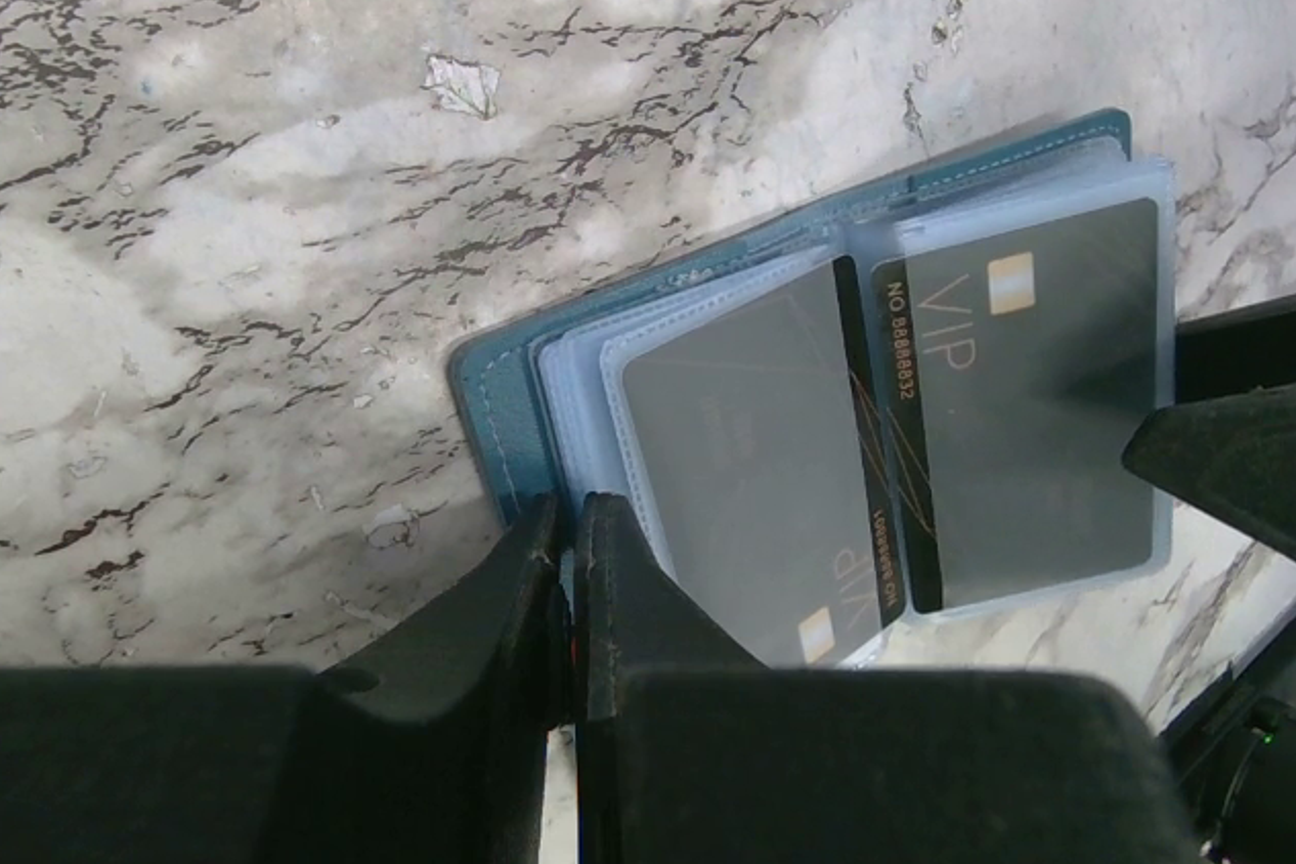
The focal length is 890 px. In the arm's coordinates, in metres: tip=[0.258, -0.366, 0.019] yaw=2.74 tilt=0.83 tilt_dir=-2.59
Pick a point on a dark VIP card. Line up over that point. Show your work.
Dark VIP card: at (1020, 310)
Spot straight below the gripper: (550, 499)
Error right in the picture ≈ 0.087 m
Error up in the picture ≈ 0.030 m
Picture right, in the arm's axes = (cos(yaw), sin(yaw)) = (cos(2.74), sin(2.74)) = (-0.920, 0.391)
Picture up, in the arm's axes = (-sin(yaw), cos(yaw)) = (-0.391, -0.920)
Move = error right × picture right + error up × picture up = 0.087 × (-0.920, 0.391) + 0.030 × (-0.391, -0.920) = (-0.092, 0.006) m
Target = tip + move = (0.258, -0.366) + (-0.092, 0.006) = (0.166, -0.360) m
Length of the move = √((-0.092)² + 0.006²) = 0.092 m
Lined up before the move (within 0.02 m)? 0.092 ≥ 0.02, so no
